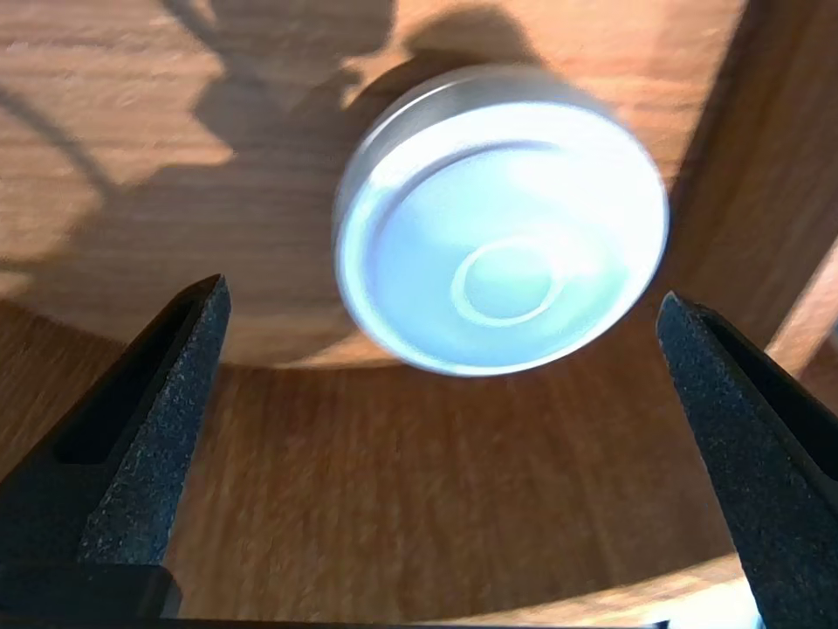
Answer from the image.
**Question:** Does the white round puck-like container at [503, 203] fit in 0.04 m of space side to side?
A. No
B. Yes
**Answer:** A

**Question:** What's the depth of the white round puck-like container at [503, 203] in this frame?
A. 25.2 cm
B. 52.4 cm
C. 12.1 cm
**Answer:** C

